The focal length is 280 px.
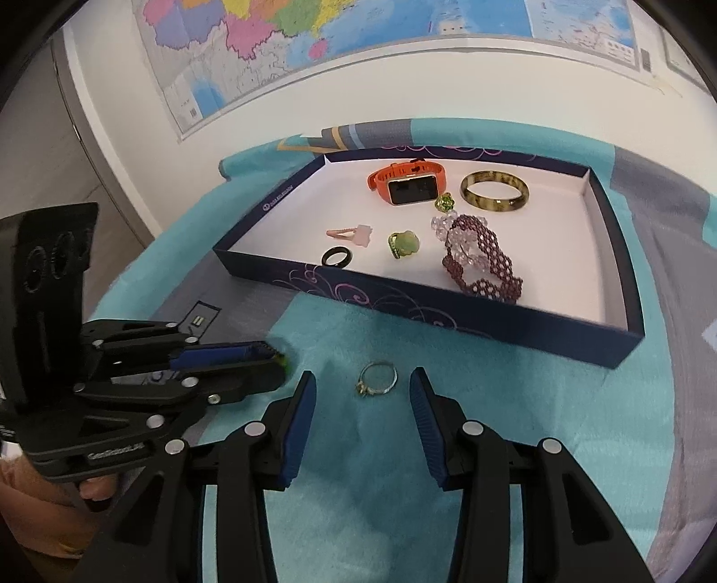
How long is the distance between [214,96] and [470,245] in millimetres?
577

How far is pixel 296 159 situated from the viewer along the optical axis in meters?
0.399

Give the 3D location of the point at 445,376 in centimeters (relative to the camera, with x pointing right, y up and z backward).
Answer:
(4.0, -3.2, -12.4)

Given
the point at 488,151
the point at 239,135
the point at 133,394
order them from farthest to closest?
1. the point at 239,135
2. the point at 488,151
3. the point at 133,394

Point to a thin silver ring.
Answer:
(377, 385)

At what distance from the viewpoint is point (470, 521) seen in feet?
0.142

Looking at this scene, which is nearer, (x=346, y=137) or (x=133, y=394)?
(x=133, y=394)

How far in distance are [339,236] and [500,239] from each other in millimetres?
122

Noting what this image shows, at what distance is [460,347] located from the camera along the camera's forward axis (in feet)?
0.432

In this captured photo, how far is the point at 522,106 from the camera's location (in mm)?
206

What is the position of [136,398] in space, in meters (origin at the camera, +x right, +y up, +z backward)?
(-0.091, -0.036, -0.079)

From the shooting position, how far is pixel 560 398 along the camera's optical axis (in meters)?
0.098

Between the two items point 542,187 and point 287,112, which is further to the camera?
point 287,112

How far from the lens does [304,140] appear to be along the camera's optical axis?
14.48 inches

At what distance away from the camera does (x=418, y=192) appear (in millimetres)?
213

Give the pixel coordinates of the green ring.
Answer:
(282, 359)

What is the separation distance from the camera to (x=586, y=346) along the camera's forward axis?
0.309ft

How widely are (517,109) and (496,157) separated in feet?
0.333

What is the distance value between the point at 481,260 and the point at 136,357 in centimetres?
20.9
